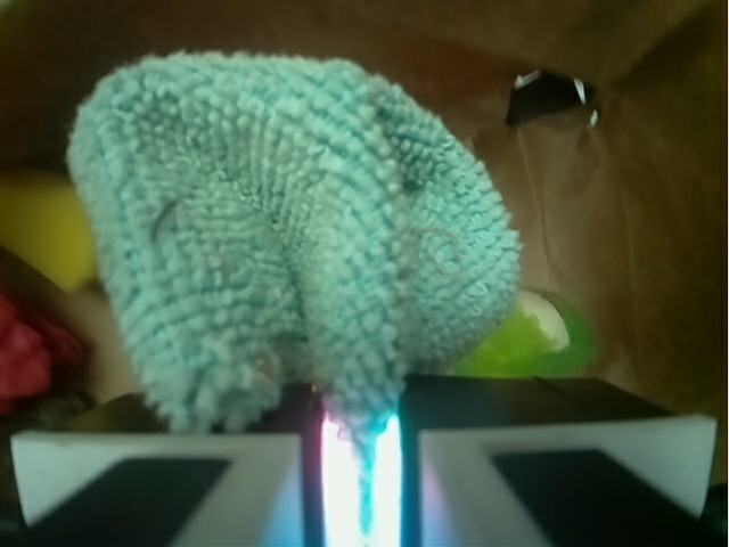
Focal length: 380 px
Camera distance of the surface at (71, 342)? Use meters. Around 0.150 meters
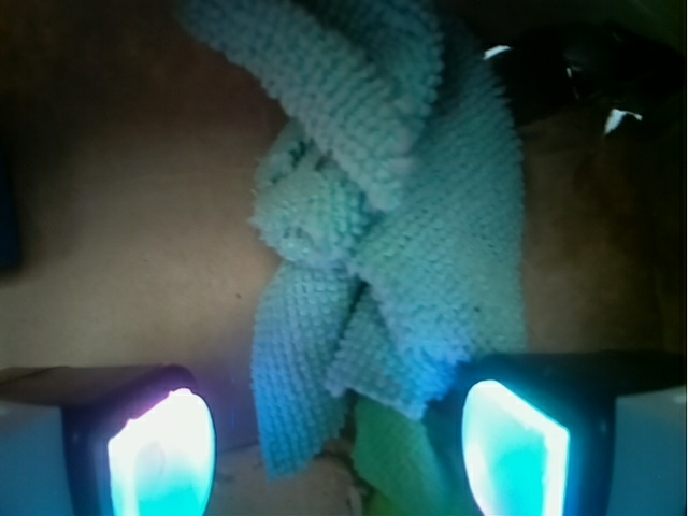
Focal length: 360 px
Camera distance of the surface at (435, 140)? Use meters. Around 0.059 meters
